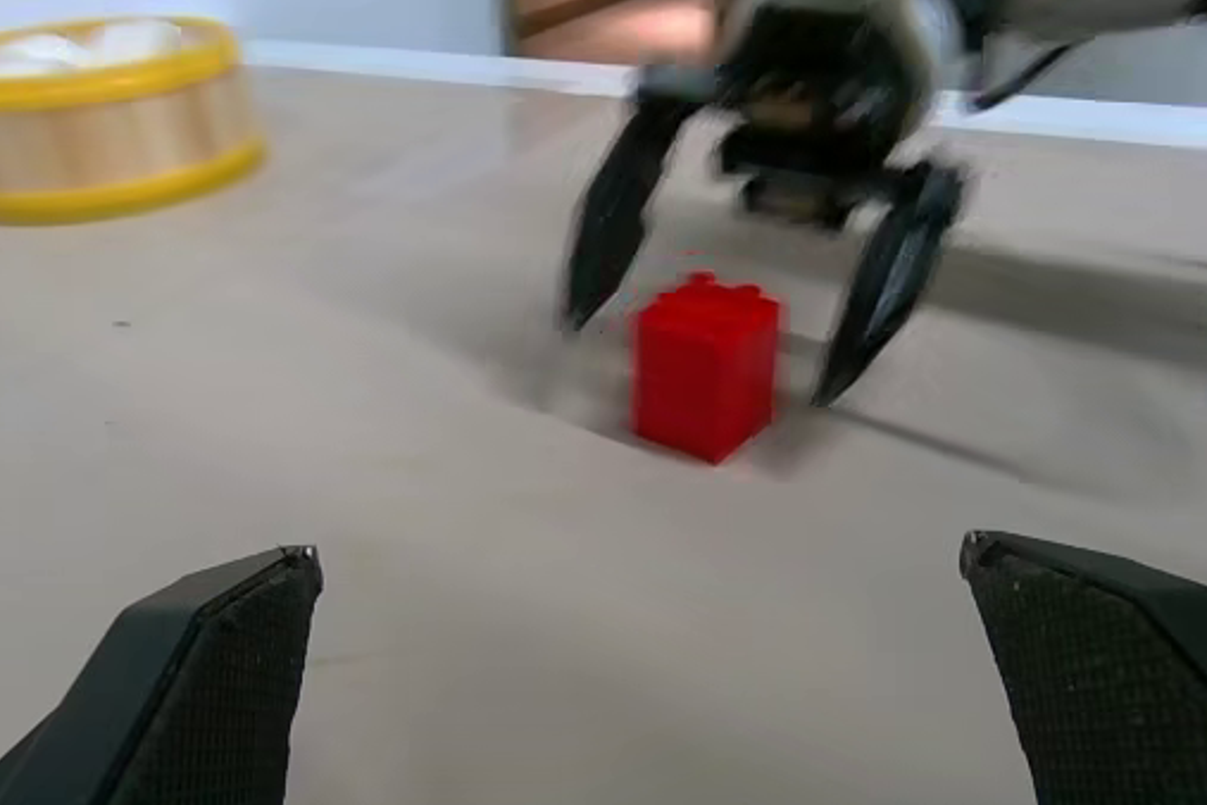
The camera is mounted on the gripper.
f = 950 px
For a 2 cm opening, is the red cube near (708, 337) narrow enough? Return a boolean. false
